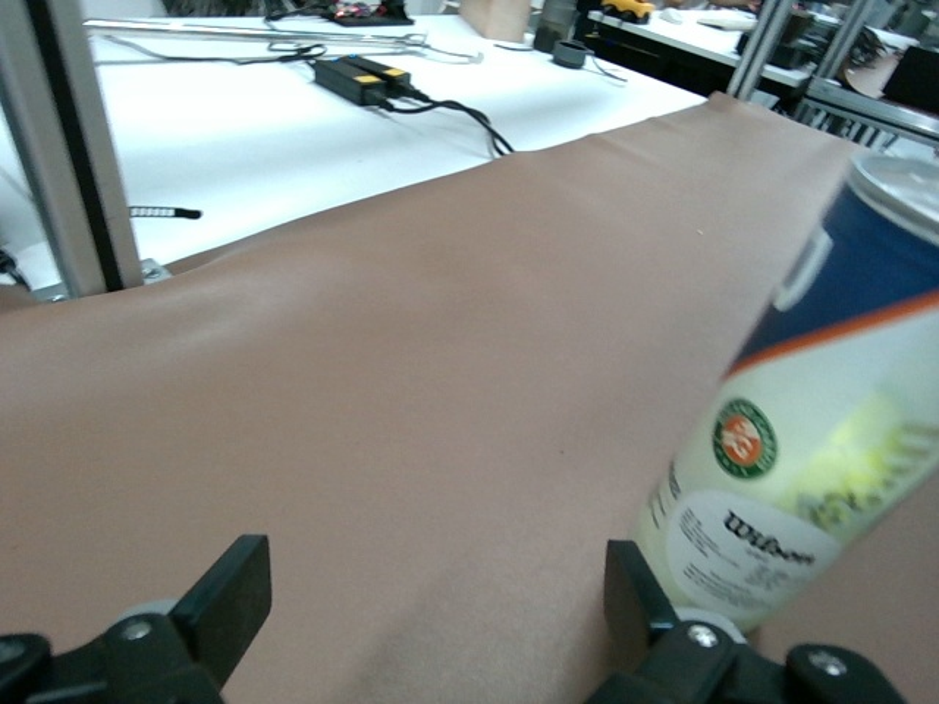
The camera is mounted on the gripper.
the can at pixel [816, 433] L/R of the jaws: right
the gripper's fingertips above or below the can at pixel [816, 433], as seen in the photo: below
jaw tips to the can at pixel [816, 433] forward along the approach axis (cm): 2.1
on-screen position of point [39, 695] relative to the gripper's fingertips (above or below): below
